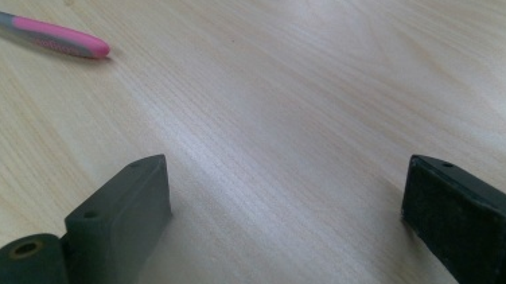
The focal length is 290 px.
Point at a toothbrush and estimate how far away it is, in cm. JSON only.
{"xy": [50, 35], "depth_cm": 13.6}
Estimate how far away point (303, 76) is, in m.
0.133
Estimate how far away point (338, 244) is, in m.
0.098
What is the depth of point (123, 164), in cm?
11.3
